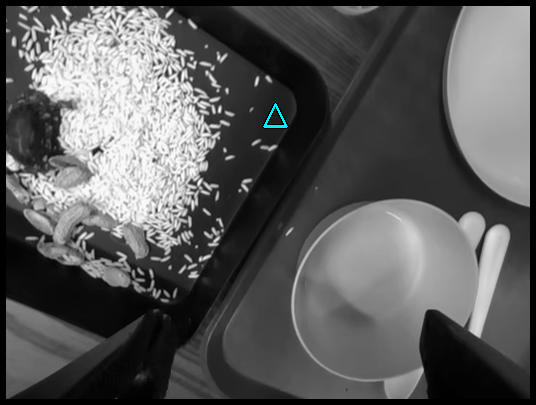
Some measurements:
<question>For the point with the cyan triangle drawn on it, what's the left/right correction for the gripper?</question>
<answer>0.6 in to the left</answer>
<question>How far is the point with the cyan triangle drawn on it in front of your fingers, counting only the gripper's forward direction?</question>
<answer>around 6.1 in</answer>
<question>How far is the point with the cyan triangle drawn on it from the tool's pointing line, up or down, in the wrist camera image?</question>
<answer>0.9 in up</answer>
